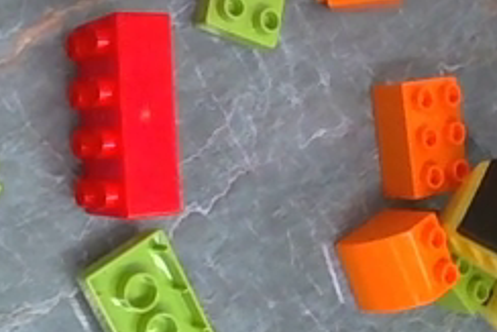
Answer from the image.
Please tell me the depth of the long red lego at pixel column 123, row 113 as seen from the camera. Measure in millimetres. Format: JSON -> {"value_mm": 244}
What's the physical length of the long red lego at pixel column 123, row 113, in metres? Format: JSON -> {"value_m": 0.063}
